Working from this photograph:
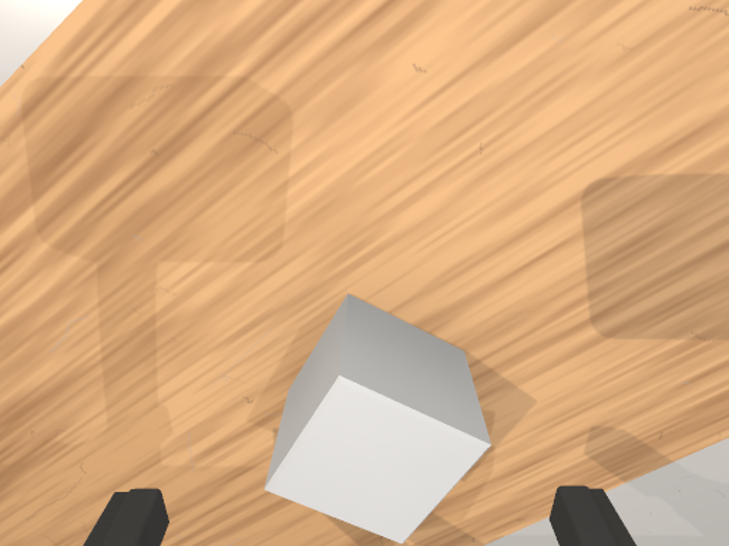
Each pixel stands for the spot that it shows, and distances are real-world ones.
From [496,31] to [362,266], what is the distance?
0.07 m

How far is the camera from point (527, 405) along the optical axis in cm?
16.5

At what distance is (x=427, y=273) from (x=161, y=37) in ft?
0.30

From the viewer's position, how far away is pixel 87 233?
0.462ft

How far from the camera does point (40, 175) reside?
134 mm

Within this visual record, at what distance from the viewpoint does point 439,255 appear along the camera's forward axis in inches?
5.58

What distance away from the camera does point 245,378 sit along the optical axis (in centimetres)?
16.2

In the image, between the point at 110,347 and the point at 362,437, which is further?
the point at 110,347

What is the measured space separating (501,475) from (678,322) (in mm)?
80

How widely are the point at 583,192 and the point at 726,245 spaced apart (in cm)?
4.6

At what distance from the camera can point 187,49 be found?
0.392 ft

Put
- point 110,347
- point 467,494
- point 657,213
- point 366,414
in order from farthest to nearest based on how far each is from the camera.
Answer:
point 467,494
point 110,347
point 657,213
point 366,414

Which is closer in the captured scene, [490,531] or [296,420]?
[296,420]

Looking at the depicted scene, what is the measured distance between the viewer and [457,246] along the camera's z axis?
0.14 meters

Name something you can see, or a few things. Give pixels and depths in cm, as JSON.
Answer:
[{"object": "cube", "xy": [378, 424], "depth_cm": 11.5}]

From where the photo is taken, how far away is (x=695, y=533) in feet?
0.63

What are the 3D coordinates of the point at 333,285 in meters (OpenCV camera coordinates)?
(-0.009, 0.004, 0.146)

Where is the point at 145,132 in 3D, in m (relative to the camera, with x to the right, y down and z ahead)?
(-0.058, -0.037, 0.128)
